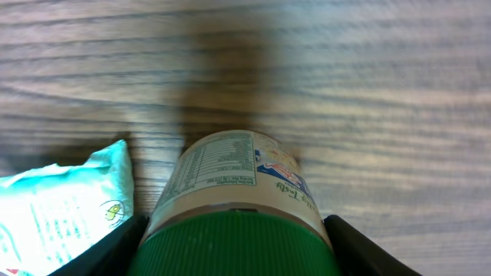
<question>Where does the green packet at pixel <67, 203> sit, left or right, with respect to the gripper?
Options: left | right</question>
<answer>left</answer>
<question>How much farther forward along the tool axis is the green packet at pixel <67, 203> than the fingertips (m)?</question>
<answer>0.010 metres.</answer>
